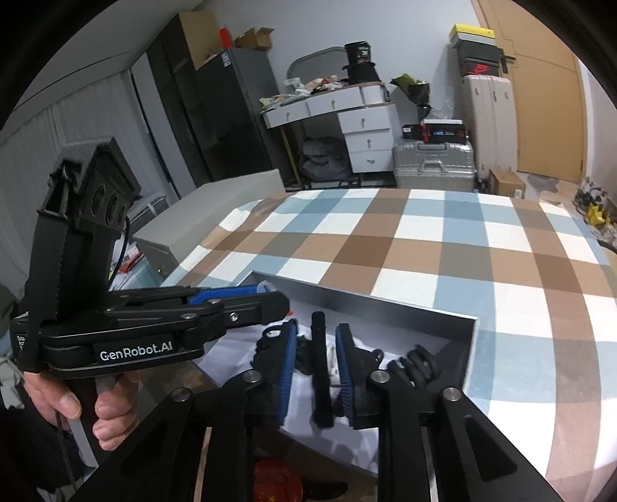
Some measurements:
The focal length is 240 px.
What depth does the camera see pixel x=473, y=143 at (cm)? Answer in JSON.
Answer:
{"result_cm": 106.8}
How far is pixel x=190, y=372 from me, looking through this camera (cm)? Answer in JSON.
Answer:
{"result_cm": 21.0}
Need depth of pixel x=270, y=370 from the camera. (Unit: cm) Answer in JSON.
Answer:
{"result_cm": 8.4}
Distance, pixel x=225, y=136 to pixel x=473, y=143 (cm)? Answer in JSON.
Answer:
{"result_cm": 200.3}
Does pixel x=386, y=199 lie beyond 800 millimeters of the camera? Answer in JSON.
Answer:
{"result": false}
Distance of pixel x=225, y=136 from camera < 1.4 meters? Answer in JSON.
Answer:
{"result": false}
